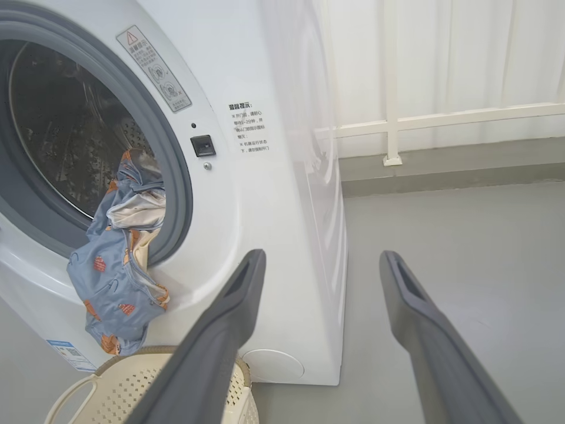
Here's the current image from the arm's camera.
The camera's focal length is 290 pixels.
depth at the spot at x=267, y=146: 10 in
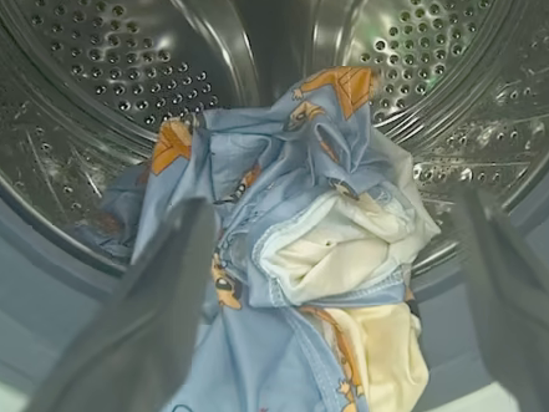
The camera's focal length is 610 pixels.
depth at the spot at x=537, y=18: 18 in
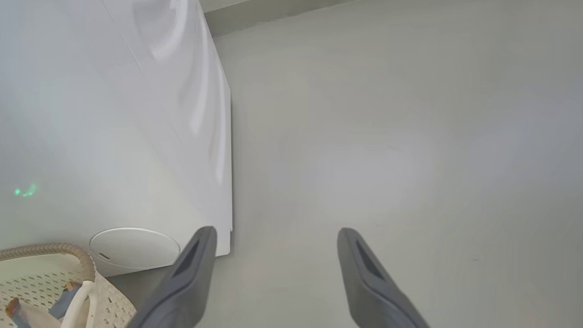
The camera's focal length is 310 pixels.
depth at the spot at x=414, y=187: 17 in
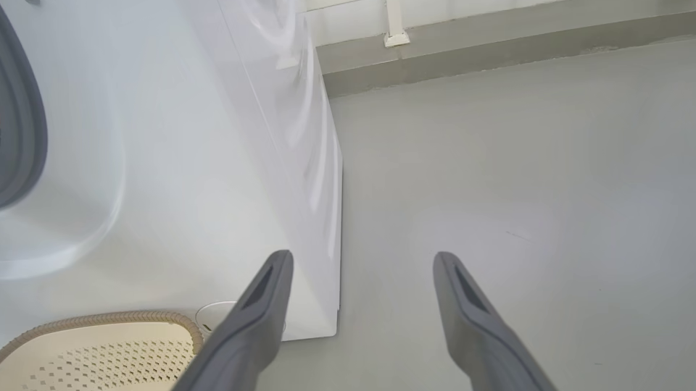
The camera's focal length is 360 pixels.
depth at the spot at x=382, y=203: 24 in
